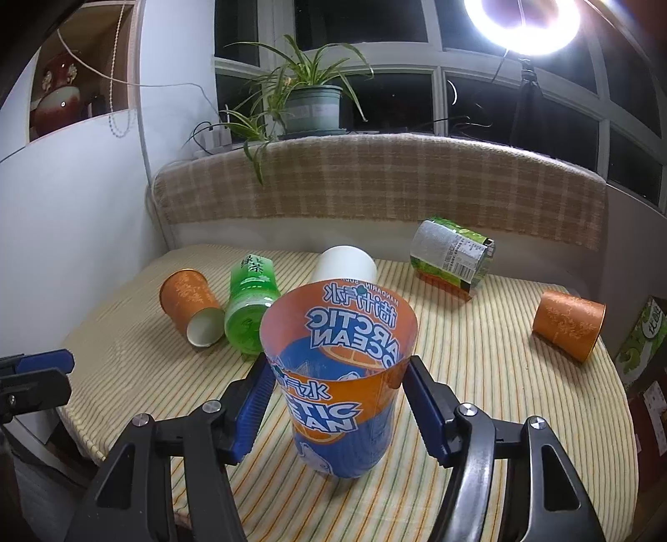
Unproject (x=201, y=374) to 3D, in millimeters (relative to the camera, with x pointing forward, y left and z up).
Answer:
(232, 139, -88)

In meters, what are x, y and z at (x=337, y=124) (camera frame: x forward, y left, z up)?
(0.473, -0.004, 0.358)

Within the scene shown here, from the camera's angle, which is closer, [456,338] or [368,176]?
[456,338]

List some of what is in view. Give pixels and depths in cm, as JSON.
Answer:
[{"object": "white cup", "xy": [346, 265], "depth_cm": 25.7}, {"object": "green labelled cup", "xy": [452, 259], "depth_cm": 28.5}, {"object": "orange paper cup", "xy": [192, 309], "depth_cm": 23.8}, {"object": "green tea cup", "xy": [250, 304], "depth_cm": 22.1}, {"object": "striped tabletop", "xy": [514, 385], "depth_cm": 19.0}, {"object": "back cushion", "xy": [375, 188], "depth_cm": 36.2}]

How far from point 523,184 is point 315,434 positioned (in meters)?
0.403

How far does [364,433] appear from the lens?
10.5 centimetres

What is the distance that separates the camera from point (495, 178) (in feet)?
0.961

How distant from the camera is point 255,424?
8.4cm

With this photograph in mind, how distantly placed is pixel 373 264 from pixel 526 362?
20.7 centimetres

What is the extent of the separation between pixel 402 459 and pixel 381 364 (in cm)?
9.1

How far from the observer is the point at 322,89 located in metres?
0.396

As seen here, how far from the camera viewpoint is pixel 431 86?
764 millimetres

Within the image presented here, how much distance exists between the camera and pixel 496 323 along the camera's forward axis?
0.864ft

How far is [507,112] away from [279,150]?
1.032 m

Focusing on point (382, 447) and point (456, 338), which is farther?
point (456, 338)

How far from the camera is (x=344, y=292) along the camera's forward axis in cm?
13.1

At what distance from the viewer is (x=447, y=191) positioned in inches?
13.00

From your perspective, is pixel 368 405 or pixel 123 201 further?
pixel 123 201
